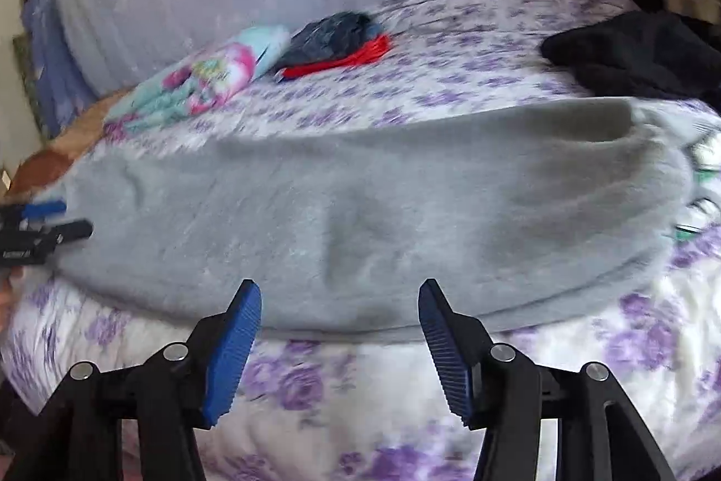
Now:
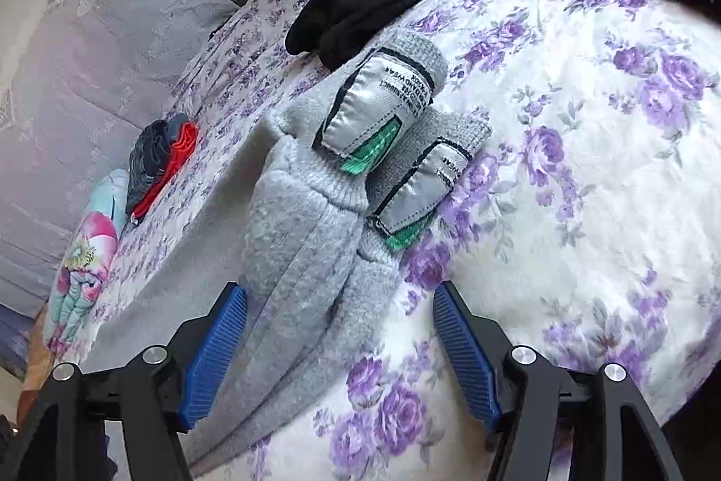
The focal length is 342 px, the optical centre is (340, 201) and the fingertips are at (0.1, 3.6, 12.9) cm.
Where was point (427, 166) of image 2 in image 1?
[702, 209]
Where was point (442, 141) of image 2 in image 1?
[709, 200]
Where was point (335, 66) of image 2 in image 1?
[601, 94]
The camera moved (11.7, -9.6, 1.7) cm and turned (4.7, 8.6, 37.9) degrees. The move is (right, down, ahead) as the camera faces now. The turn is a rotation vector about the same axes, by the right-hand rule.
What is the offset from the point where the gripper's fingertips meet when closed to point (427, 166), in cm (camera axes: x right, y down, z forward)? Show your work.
Match in image 1: (702, 209)
Lens distortion: too large to triangulate
Depth ≈ 11.8 cm
Right of the camera = (x − centre x) × depth / focal length = (427 − 340) × 11.8 / 342 = 3.0 cm
Down from the camera = (y − centre y) × depth / focal length = (166 − 201) × 11.8 / 342 = -1.2 cm
From the fingertips = (right, down, depth) − fingertips = (3.0, -1.2, 11.8) − (0.1, 3.6, 12.9) = (2.9, -4.8, -1.1) cm
Is that point where the fingertips would close? no
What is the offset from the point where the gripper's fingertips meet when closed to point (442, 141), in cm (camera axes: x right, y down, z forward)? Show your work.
Match in image 1: (709, 200)
Lens distortion: too large to triangulate
Depth ≈ 12.0 cm
Right of the camera ≈ 3.8 cm
Down from the camera ≈ -2.2 cm
From the fingertips = (right, down, depth) − fingertips = (3.8, -2.2, 12.0) − (0.1, 3.6, 12.9) = (3.7, -5.8, -0.9) cm
Is that point where the fingertips would close? no
